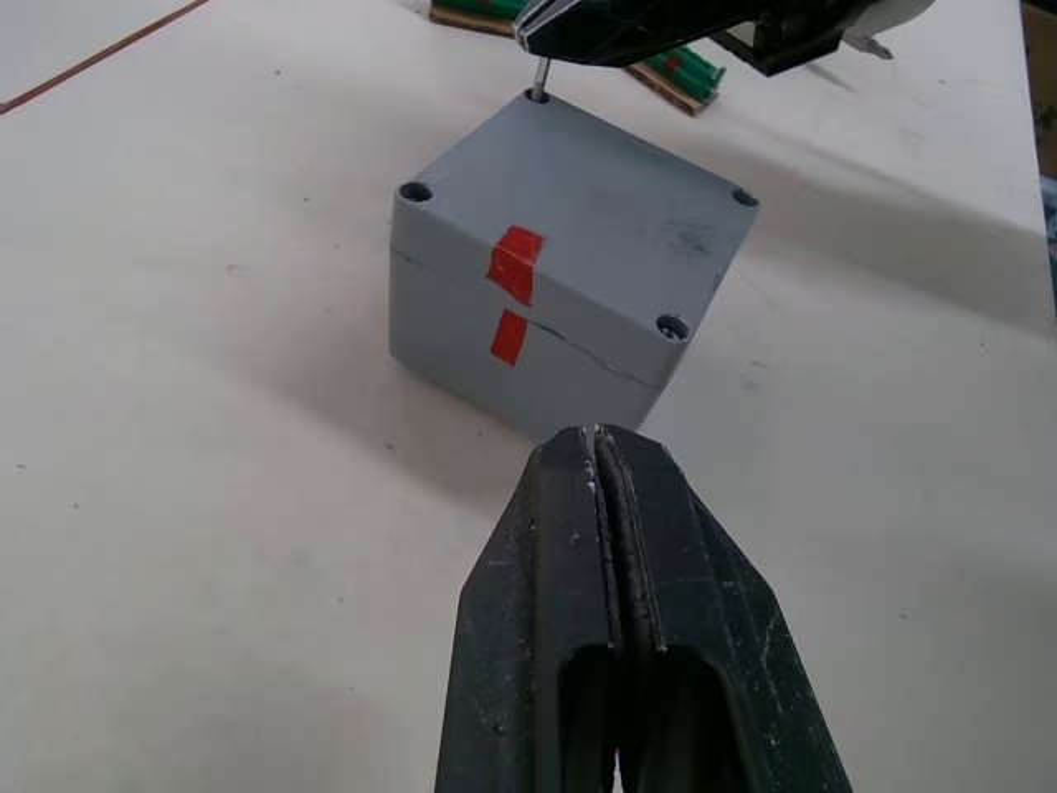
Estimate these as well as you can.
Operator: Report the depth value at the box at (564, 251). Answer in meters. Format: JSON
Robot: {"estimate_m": 0.149}
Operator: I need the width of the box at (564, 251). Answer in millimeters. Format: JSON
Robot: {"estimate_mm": 75}
